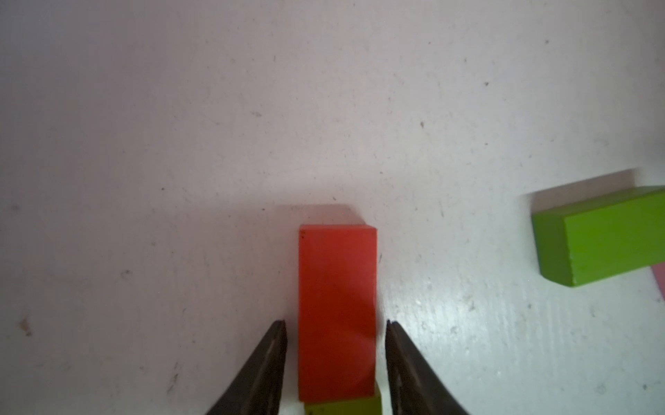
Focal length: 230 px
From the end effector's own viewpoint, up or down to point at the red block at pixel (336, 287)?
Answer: Up.
